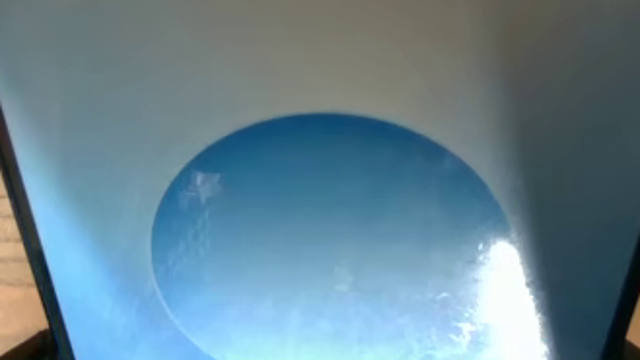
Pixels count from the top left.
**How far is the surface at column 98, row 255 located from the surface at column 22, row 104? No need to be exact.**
2 centimetres

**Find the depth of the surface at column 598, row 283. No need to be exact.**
Somewhere near 8 centimetres.

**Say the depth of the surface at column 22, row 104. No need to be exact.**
It's about 7 centimetres away.

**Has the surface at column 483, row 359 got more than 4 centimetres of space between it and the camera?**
yes

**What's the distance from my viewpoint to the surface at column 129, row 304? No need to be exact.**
It's 8 centimetres away.

